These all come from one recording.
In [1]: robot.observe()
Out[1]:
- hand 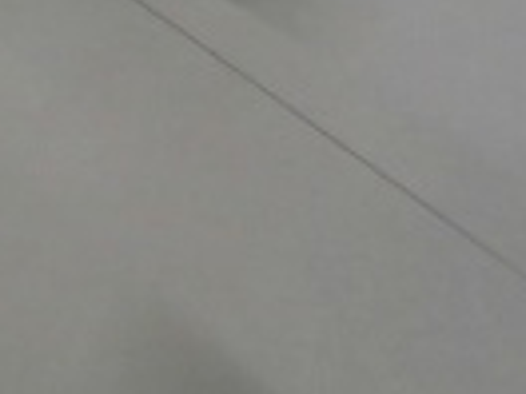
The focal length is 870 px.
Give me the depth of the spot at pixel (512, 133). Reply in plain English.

Looks like 18.6 centimetres.

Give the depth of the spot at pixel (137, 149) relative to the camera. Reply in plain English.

Roughly 17.5 centimetres from the viewpoint.

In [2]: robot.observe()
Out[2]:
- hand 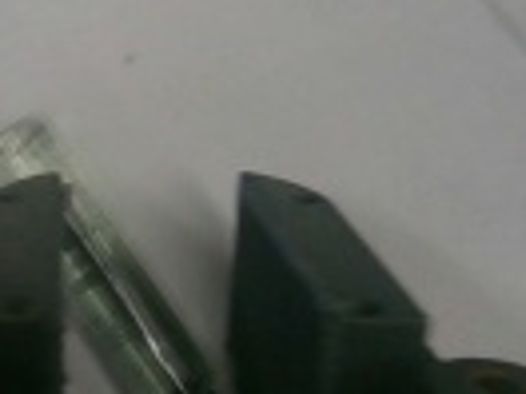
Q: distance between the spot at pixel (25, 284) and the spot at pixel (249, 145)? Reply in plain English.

~5.4 centimetres

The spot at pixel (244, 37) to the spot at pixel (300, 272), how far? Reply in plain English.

5.6 centimetres

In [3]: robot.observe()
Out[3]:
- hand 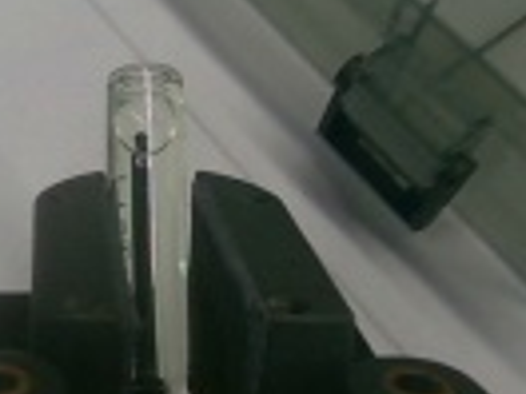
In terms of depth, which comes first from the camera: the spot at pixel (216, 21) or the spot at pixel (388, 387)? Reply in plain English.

The spot at pixel (388, 387) sits closer.

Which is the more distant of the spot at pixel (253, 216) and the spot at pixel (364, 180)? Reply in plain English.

The spot at pixel (364, 180) is more distant.

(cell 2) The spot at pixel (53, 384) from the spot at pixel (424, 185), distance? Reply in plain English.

Looks like 6.7 centimetres.

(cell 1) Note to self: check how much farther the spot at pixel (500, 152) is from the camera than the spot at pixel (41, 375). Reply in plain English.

Depth difference is 3.1 centimetres.

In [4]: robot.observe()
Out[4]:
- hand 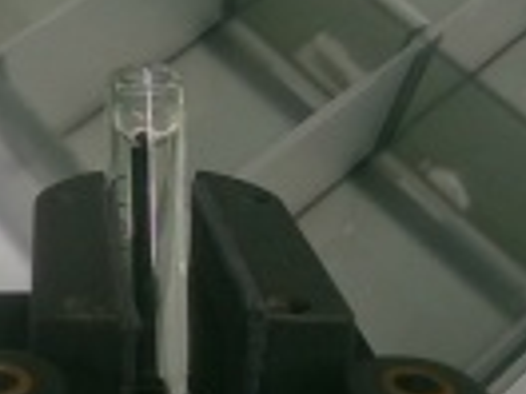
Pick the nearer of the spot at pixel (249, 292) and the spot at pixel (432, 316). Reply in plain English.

The spot at pixel (249, 292) is closer to the camera.

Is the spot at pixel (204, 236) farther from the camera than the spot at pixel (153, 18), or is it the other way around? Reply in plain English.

The spot at pixel (153, 18) is farther.

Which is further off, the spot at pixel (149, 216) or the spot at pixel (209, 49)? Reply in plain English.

The spot at pixel (209, 49) is the farther one.

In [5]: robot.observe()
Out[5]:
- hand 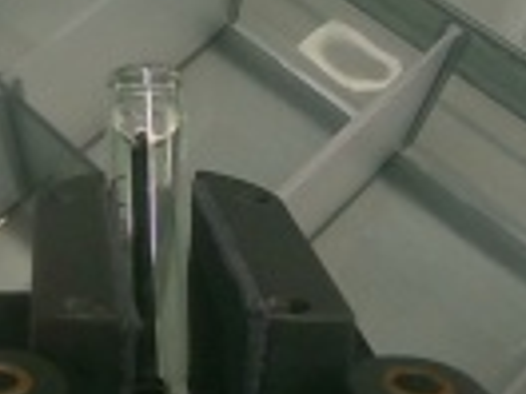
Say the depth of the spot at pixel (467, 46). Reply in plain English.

The camera is 16.1 centimetres from the spot at pixel (467, 46).

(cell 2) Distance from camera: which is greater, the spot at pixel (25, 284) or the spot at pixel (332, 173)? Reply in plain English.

The spot at pixel (332, 173), it's more distant.

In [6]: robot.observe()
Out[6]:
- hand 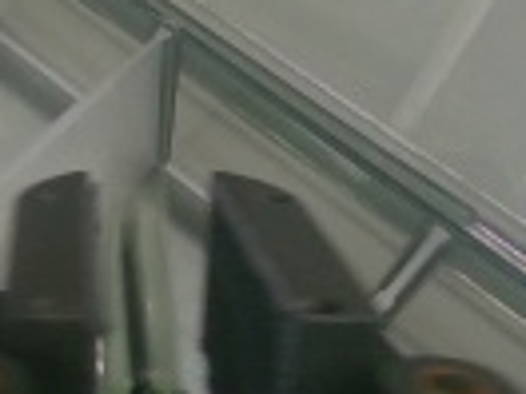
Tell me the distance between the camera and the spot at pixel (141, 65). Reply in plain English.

Estimated at 12.9 centimetres.

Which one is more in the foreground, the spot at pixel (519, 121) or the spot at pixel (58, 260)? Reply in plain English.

the spot at pixel (58, 260)

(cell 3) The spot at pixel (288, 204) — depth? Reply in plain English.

Looks like 17.0 centimetres.

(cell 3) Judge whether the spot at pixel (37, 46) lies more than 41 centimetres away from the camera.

Nope

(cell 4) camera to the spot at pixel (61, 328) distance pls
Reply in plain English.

About 7.4 centimetres from the camera.

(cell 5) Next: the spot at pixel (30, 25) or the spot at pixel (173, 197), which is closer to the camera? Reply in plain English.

The spot at pixel (173, 197) is in front.

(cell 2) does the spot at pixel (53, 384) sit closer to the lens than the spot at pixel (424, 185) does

Yep

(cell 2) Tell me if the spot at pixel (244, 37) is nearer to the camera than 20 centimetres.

Yep

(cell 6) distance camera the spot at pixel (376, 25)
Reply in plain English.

18.8 centimetres from the camera.

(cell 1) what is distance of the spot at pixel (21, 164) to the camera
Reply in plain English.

Its depth is about 17.1 centimetres.

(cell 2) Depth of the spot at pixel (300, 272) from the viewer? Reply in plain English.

Approximately 7.9 centimetres.

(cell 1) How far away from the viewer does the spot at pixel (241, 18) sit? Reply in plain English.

I'd estimate 19.2 centimetres.

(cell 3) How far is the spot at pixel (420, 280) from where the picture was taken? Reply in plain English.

It's about 16.7 centimetres away.

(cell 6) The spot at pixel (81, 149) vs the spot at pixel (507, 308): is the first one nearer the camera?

Yep

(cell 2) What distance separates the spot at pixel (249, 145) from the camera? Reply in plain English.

Around 12.3 centimetres.

